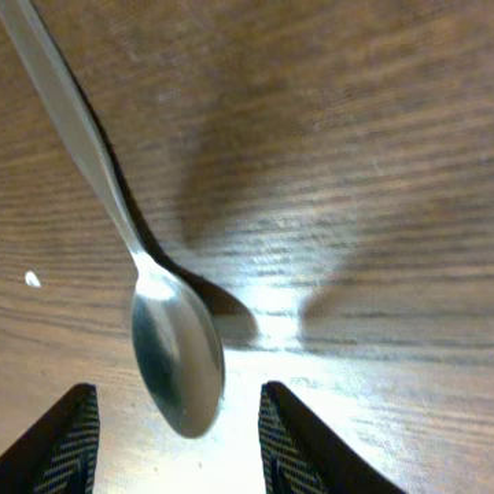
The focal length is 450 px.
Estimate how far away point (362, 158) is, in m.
0.069
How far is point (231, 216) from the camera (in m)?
0.088
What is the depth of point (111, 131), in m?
0.090
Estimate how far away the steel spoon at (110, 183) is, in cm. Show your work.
True span ~ 9.4 cm
Edge pixels: (56, 47), (208, 426)
Span in the image = sqrt((208 - 56)**2 + (426 - 47)**2) = 408 px
Distance = focal length * true span / span in the image = 450 * 9.4 / 408 = 10.4 cm
